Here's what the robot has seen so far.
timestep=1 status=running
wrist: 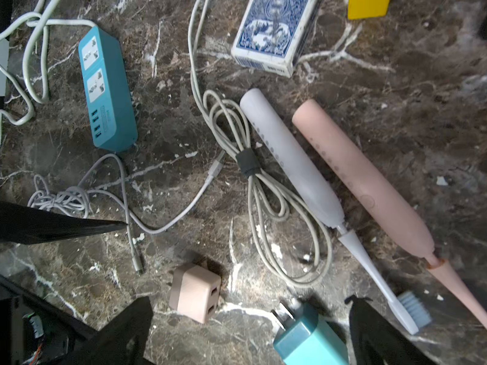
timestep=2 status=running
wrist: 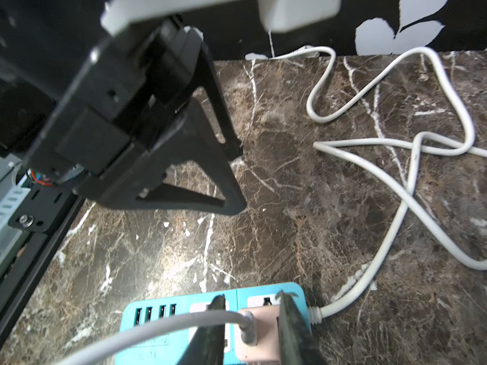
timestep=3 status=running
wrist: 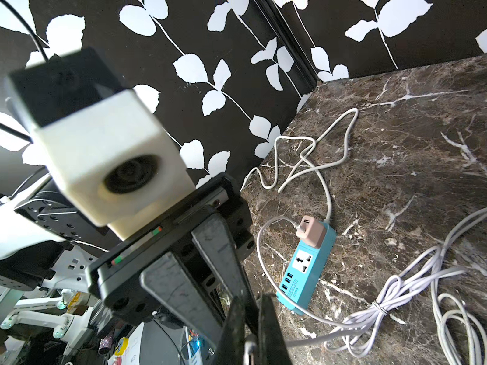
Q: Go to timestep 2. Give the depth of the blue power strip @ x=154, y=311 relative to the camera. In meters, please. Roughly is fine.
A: Roughly 0.18 meters.
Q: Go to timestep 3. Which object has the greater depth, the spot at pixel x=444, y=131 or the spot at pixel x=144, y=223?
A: The spot at pixel x=444, y=131.
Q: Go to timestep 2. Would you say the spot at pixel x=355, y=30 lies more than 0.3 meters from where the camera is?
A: Yes.
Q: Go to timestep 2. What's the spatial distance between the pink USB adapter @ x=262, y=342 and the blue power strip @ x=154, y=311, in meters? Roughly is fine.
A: Roughly 0.11 meters.
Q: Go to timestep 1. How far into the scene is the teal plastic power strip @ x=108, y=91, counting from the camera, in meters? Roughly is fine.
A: Roughly 0.27 meters.
